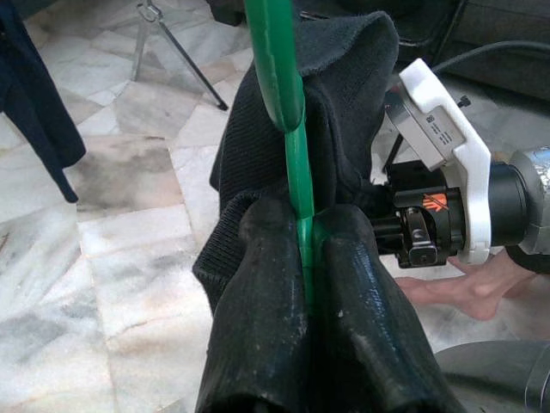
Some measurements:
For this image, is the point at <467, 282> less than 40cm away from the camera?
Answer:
No.
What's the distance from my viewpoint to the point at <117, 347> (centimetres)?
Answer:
The depth is 83cm.
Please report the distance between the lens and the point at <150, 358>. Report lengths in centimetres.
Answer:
81cm, roughly.
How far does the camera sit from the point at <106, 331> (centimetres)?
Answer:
Roughly 85cm.
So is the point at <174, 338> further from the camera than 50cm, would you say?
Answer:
Yes.
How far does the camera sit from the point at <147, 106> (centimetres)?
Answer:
128cm or so.
